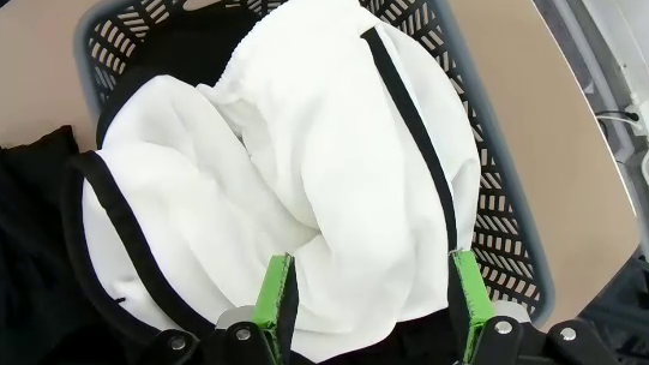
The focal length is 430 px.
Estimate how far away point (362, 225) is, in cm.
20.8
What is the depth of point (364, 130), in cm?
22.3
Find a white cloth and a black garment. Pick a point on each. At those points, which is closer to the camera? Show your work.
White cloth: at (293, 157), depth ~ 20.6 cm
Black garment: at (58, 361), depth ~ 26.1 cm
Comparison: 20.6 < 26.1
Answer: white cloth
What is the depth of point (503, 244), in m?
0.304
